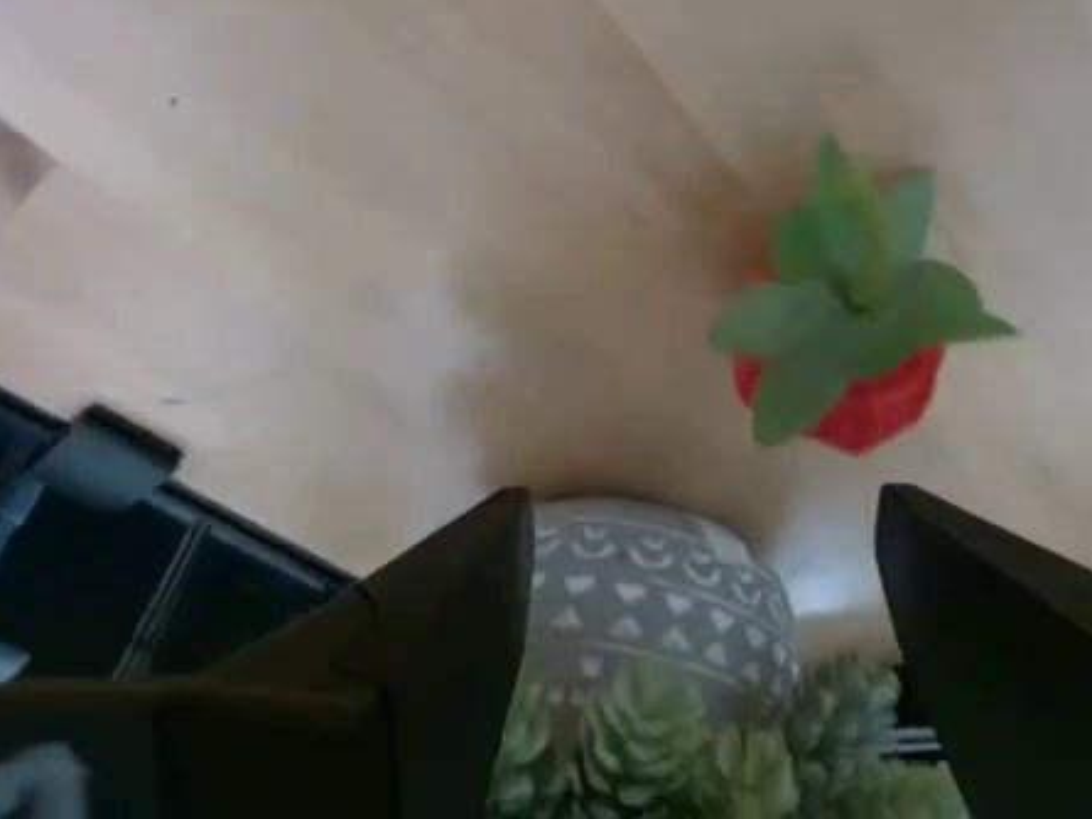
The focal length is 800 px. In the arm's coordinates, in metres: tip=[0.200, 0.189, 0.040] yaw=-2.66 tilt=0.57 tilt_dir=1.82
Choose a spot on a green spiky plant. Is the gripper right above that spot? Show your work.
Green spiky plant: at (865, 302)
Going straight down, the gripper lands at: (727, 282)
Gap right in the picture ≈ 0.019 m
Gap up in the picture ≈ 0.018 m (as if seen from straight overhead; perspective puts the point's pixel below the landing spot)
Picture right, in the arm's axes = (cos(yaw), sin(yaw)) = (cos(-2.66), sin(-2.66)) = (-0.886, -0.463)
Picture up, in the arm's axes = (-sin(yaw), cos(yaw)) = (0.463, -0.886)
Move = gap right × picture right + gap up × picture up = 0.019 × (-0.886, -0.463) + 0.018 × (0.463, -0.886) = (-0.008, -0.025) m
New position = tip + move = (0.200, 0.189) + (-0.008, -0.025) = (0.192, 0.164) m
Distance to move = √((-0.008)² + (-0.025)²) = 0.026 m
Lined up (within 0.02 m)? 0.026 ≥ 0.02, so no
